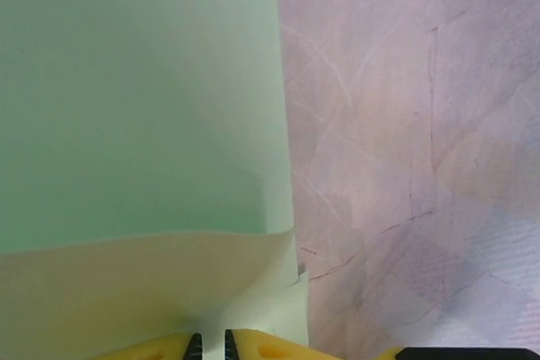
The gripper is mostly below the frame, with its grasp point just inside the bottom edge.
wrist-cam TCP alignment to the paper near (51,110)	Left by 0.8 inches; up by 2.2 inches
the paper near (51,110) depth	2.2 inches
